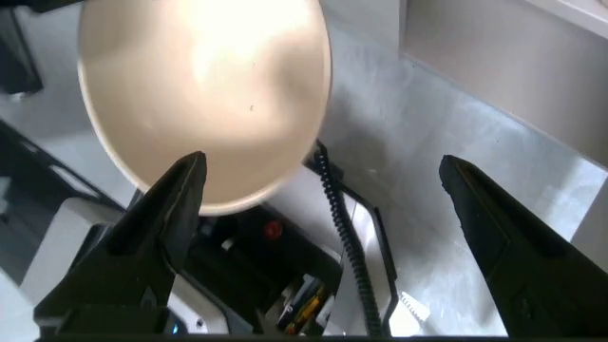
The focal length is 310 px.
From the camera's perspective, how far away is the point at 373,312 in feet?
1.540

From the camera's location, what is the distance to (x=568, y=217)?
598 millimetres

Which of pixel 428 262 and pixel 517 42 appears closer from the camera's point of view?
pixel 517 42

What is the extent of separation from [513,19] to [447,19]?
97 millimetres

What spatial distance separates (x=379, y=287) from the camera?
0.483m

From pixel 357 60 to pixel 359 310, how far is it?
0.515 meters

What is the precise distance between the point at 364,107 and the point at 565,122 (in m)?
0.357

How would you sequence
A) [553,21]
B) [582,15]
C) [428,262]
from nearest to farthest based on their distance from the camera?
[582,15], [553,21], [428,262]

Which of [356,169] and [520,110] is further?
[356,169]

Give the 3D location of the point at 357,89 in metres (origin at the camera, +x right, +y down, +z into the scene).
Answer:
(0.125, -0.181, 0.707)

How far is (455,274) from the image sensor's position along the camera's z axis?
26.11 inches

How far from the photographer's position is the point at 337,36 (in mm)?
714

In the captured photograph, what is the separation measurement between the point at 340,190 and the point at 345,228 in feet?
0.191

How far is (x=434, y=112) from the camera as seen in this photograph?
661 millimetres

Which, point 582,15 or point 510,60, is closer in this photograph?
point 582,15

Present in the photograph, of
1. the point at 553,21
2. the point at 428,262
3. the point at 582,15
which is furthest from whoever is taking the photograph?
the point at 428,262

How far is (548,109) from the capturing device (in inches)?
19.43

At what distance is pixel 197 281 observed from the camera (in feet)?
1.209

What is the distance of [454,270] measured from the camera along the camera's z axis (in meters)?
0.663

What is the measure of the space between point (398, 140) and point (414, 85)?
0.394 ft

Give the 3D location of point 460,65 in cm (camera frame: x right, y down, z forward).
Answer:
(26.9, -17.8, 52.9)

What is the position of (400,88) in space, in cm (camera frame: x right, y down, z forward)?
(21.3, -17.6, 67.9)

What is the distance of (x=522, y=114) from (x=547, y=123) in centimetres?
3.9
